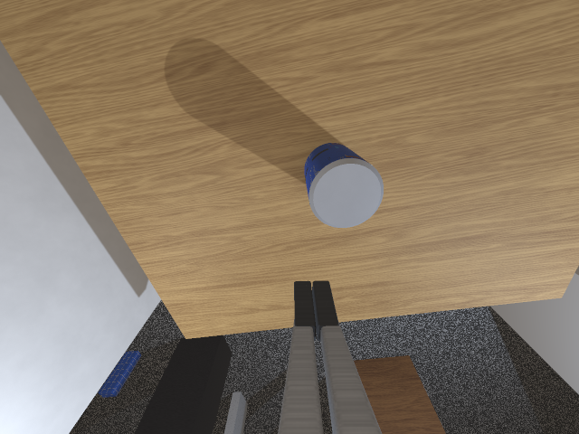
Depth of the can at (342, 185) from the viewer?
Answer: Somewhere near 20.7cm.
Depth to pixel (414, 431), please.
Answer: 141.3cm from the camera.
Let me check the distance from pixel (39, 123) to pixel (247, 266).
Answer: About 47.4cm, straight-line.
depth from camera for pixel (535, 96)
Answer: It's 26.6cm away.
